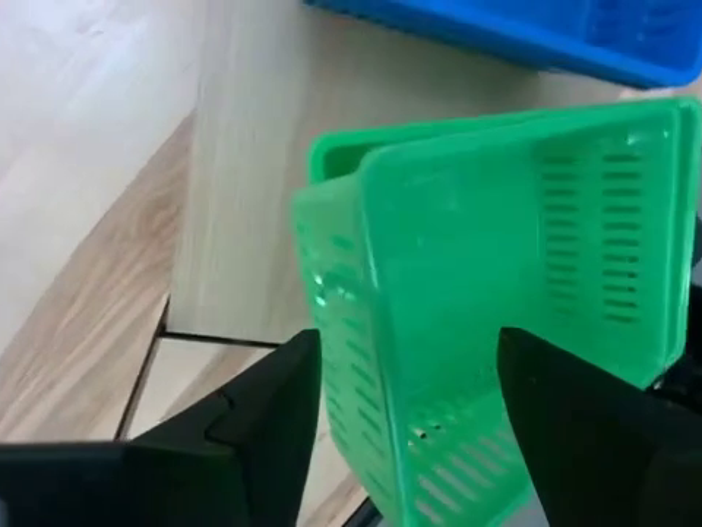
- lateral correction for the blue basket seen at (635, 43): right
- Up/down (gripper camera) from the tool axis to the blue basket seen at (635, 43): up
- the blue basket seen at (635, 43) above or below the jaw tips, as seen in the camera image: above
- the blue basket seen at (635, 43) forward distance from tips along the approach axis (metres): 0.109
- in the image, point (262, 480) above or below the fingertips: below
